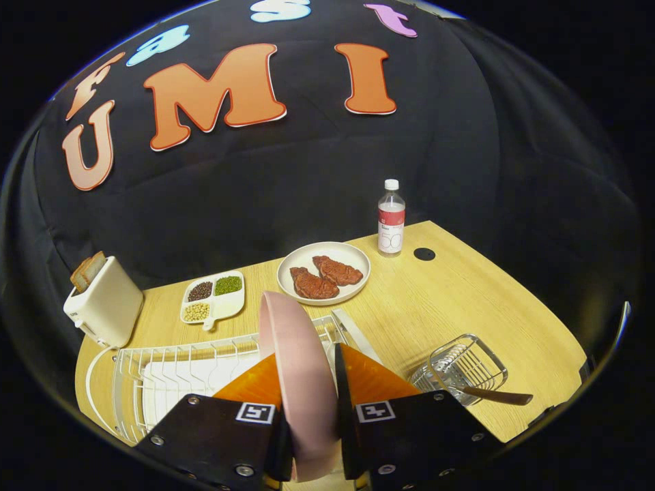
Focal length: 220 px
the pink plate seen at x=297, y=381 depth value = 8.1 cm.
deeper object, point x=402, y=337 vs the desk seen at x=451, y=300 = The desk seen at x=451, y=300.
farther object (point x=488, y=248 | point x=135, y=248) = Point x=488, y=248.
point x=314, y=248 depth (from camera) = 52.8 cm.
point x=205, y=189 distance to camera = 49.0 cm.
